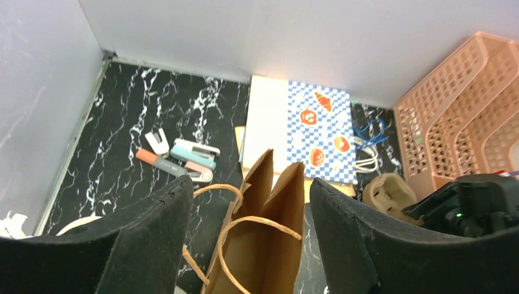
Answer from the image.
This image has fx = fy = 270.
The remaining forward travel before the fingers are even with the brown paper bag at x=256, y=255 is 9.0cm.
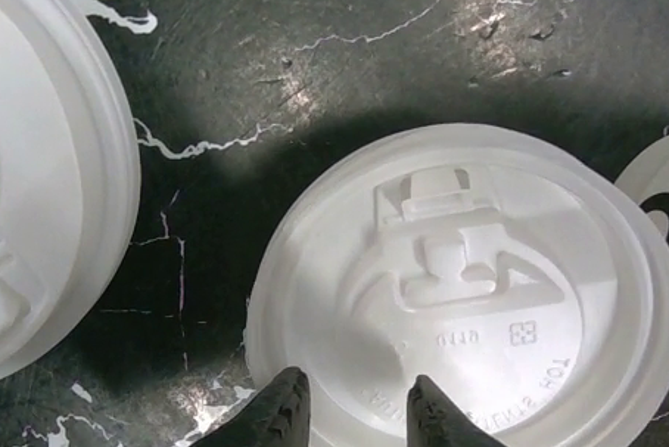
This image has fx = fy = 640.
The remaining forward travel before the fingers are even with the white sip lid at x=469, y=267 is 1.4cm.
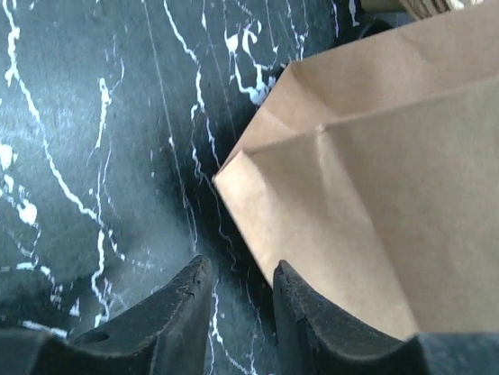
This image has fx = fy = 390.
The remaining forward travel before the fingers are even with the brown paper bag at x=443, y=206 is 1.3cm.
